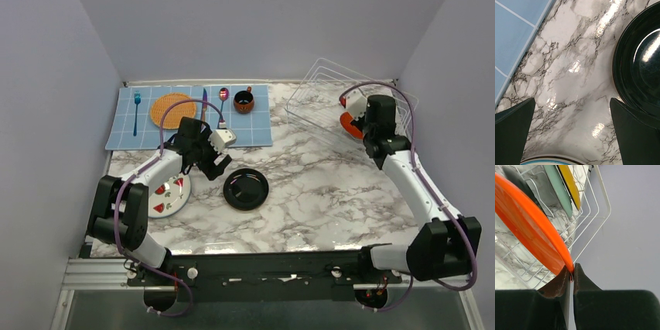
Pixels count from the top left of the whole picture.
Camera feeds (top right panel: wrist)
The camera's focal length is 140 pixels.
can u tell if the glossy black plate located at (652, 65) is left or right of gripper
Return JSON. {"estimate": "right"}
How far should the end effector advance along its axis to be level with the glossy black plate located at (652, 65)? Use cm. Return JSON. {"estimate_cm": 5.2}
